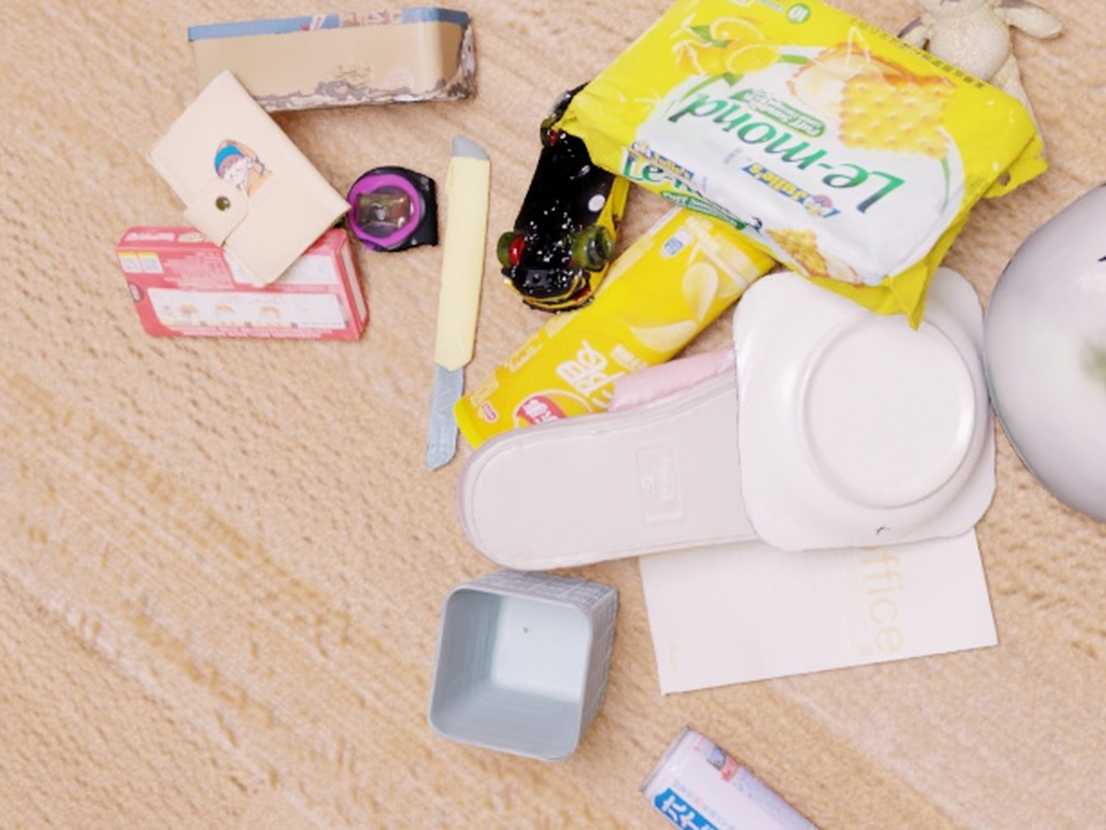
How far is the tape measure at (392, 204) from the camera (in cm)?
106.4
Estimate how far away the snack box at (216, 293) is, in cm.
106.9
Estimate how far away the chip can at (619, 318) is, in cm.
101.2
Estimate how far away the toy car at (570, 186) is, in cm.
101.7
